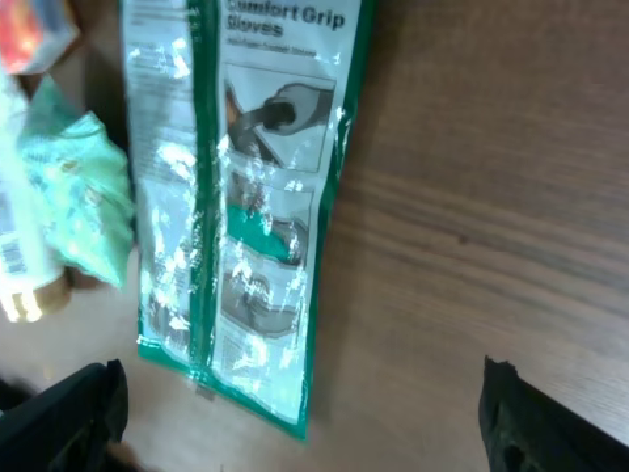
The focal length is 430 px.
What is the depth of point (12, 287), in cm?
30.7
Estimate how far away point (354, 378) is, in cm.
23.6
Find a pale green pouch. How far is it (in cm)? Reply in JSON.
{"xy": [75, 163], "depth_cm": 22.2}
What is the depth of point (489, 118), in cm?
16.1
